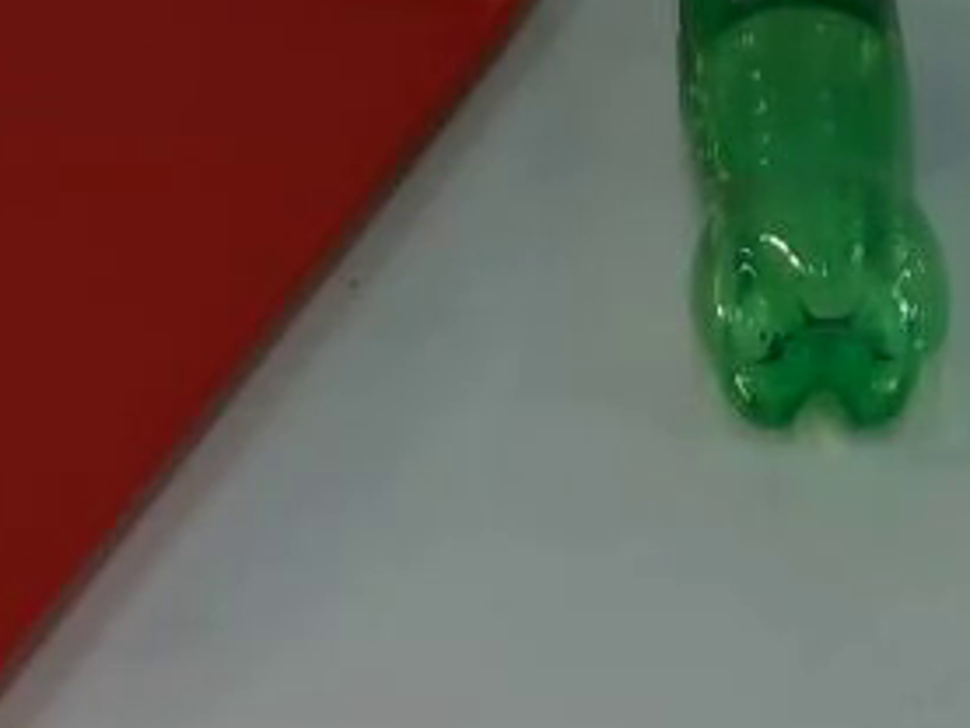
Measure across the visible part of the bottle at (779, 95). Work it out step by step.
Real size ≈ 5.6 cm
Opposite edges: (684, 102), (904, 88)
Size in pixels = √((904 - 684)² + (102 - 88)²) = 220 px
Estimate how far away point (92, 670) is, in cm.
47.7
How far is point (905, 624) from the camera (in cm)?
47.4
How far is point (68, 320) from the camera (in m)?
0.547
